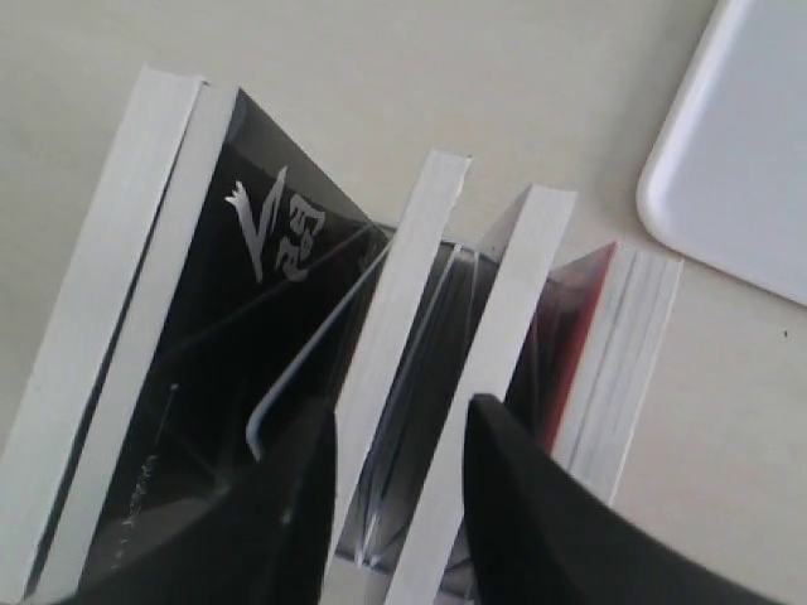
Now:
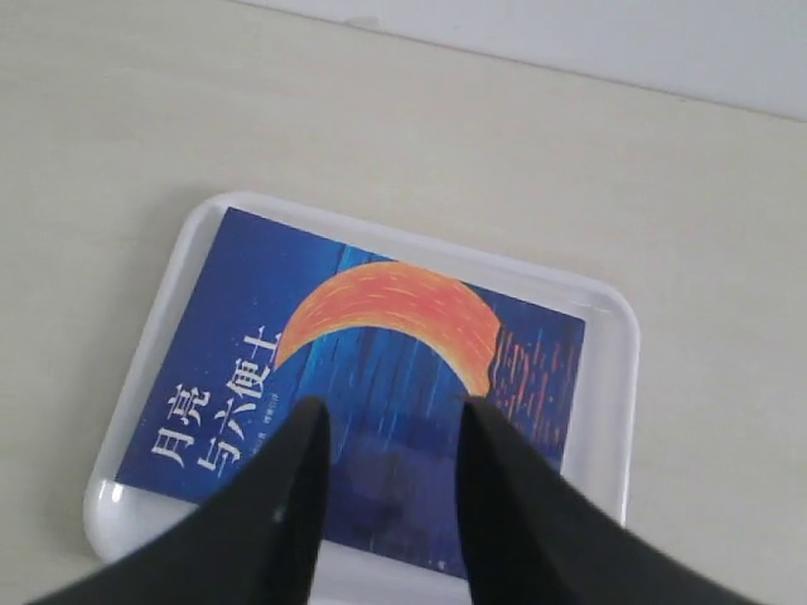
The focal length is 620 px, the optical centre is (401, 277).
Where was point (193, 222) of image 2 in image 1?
out of view
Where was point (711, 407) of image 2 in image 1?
out of view
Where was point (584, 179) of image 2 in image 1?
out of view
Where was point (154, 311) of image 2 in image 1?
[708, 36]
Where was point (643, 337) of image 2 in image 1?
out of view
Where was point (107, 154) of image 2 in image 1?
out of view
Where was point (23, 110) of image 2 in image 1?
out of view
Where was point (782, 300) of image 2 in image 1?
out of view
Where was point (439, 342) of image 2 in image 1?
out of view
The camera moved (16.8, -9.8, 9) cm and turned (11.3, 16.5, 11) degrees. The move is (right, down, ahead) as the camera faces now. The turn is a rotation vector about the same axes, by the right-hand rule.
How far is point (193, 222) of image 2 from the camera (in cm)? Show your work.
Match in image 1: out of view, so can't triangulate
Depth ≈ 33.6 cm
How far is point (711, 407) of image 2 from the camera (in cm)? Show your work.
Match in image 1: out of view, so can't triangulate
Depth ≈ 35.8 cm
